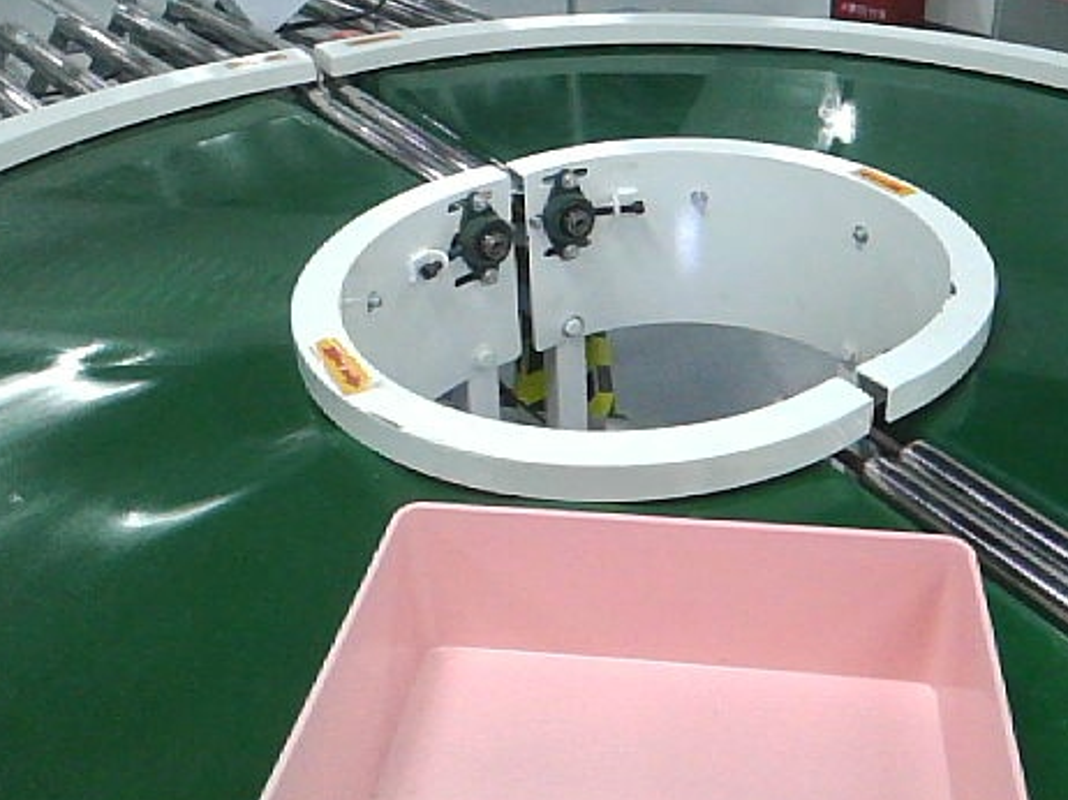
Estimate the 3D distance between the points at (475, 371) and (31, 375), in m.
0.46
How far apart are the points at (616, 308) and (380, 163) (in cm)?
33.1
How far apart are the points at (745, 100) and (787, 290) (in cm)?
35.6
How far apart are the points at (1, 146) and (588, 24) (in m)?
0.82
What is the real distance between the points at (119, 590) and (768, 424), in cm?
44.8
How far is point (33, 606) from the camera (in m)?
0.72
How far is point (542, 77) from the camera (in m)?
1.73
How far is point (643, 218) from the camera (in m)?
1.33
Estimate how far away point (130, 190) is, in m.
1.31
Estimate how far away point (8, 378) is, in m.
0.94
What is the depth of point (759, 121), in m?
1.50
